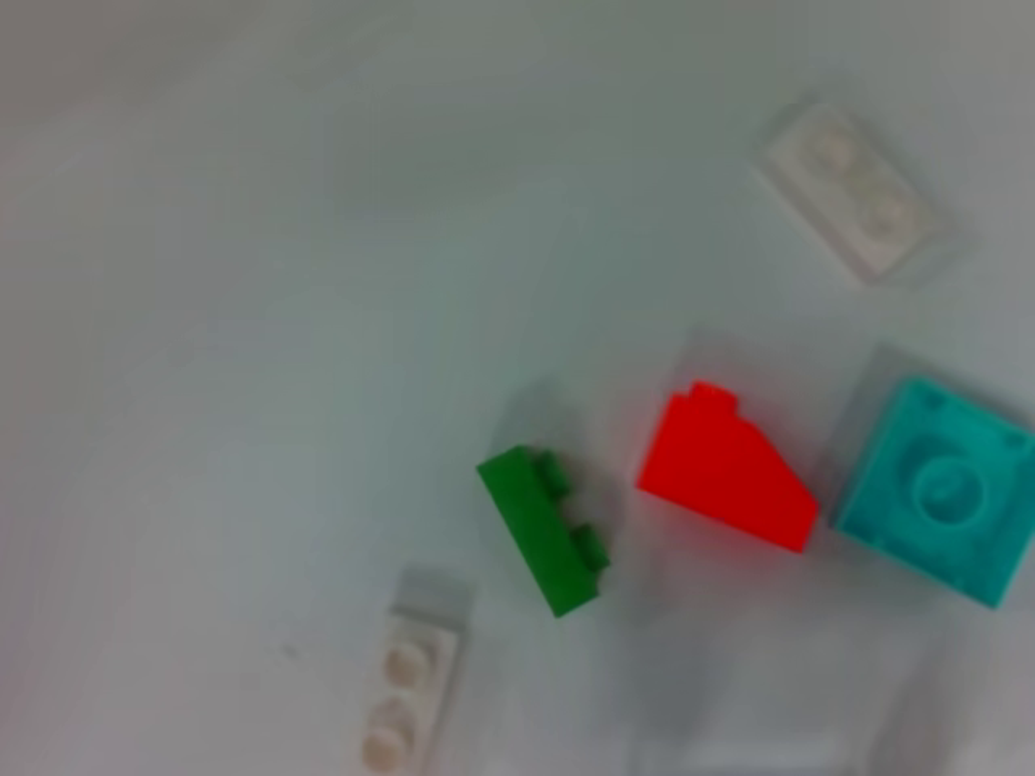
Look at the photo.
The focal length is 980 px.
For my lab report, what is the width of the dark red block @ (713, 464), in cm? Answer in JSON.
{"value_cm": 1.9}

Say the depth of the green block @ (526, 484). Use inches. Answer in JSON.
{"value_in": 7.3}

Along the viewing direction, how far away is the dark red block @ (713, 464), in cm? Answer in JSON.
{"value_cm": 18.5}

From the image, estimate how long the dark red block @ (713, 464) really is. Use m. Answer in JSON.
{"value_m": 0.029}

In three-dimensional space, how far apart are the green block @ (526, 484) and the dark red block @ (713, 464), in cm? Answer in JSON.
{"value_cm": 3.6}

